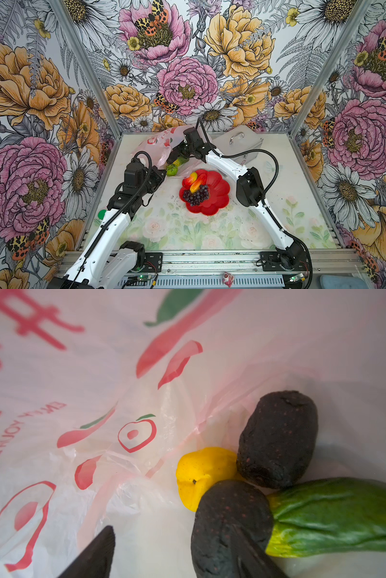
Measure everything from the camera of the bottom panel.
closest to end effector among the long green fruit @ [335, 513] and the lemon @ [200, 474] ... lemon
